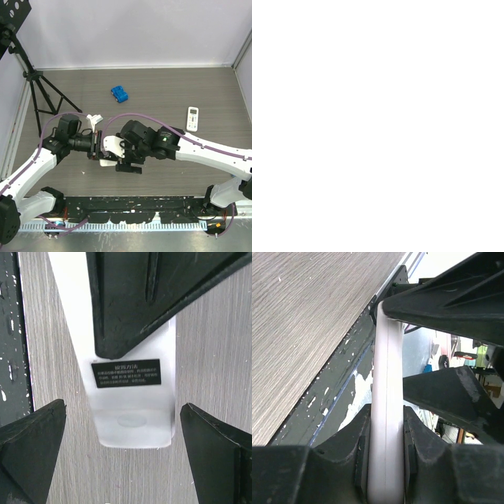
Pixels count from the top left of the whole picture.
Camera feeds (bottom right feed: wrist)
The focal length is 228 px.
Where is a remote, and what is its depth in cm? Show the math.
Location: (387, 410)
Edge pixels: (371, 403), (402, 403)
Size in pixels = 402 − 371 = 31 px
Real size ≈ 1.6 cm
Distance = focal length × real size / size in pixels = 228 × 1.6 / 31 = 11.8 cm
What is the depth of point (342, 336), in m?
0.375
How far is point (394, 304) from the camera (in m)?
0.136
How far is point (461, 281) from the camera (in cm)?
13.8
